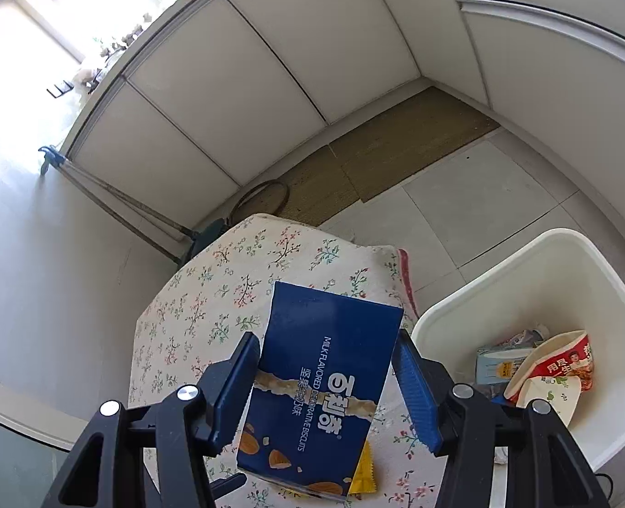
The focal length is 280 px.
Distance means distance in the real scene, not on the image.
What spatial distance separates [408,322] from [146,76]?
3.214ft

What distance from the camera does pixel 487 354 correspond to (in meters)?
0.327

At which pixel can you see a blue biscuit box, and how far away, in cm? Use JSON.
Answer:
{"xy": [322, 391], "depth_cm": 9.6}

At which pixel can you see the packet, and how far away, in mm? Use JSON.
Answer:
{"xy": [363, 473], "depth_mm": 190}

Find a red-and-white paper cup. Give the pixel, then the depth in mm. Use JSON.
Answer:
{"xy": [555, 373], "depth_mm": 237}

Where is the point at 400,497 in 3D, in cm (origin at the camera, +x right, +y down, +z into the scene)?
(7.5, 21.3, 16.8)

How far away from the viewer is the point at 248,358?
0.312ft

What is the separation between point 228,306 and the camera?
0.427 metres

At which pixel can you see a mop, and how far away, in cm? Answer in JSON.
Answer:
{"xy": [137, 204], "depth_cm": 77.5}

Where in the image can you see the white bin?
[606,286]

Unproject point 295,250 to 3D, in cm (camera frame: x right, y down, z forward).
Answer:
(-2.6, -0.6, 42.8)

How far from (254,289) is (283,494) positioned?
11.41 inches

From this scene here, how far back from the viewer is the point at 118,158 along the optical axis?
817 millimetres

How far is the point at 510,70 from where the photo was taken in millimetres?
377

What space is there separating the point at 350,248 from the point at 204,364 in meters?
0.286

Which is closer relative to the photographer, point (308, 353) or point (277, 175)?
point (308, 353)

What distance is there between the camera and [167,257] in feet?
3.416

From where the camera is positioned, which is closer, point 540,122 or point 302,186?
point 540,122

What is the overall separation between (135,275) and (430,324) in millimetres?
964

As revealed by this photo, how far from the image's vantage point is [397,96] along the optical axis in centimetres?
90.1

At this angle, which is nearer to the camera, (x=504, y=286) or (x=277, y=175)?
(x=504, y=286)

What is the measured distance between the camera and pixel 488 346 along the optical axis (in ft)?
1.139
